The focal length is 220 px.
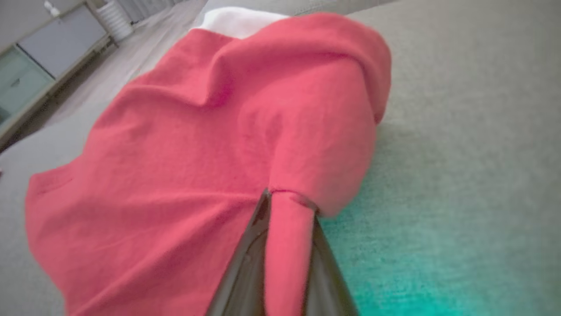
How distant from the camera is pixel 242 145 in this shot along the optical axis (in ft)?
0.338

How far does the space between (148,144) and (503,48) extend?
0.216 m

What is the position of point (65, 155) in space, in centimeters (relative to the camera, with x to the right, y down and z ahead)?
(-22.6, -2.2, 21.8)

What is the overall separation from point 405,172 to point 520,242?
4.6 centimetres

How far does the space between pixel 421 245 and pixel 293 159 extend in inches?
2.34

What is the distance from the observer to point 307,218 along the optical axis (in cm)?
6.9

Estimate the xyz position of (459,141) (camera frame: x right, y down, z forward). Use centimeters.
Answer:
(8.5, -1.7, 10.0)

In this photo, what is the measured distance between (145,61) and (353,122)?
2.162m

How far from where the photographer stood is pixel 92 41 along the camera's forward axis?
6.776ft

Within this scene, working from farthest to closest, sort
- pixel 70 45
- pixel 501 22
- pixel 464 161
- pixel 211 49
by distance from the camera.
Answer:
pixel 70 45, pixel 501 22, pixel 211 49, pixel 464 161

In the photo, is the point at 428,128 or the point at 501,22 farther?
the point at 501,22

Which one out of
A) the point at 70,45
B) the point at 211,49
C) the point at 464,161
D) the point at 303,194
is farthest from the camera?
the point at 70,45

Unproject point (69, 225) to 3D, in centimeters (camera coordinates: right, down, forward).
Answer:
(-8.8, 2.1, 8.7)

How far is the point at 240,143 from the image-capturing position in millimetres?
103

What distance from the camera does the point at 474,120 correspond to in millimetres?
104

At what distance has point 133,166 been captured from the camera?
94 millimetres

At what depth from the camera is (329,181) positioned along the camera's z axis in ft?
0.241

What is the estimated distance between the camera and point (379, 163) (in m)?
0.106

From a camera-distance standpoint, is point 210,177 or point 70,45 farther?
point 70,45

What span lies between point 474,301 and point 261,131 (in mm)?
97

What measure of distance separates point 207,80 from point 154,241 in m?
0.074

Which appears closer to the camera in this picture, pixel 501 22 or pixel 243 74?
pixel 243 74

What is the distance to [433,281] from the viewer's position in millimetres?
75
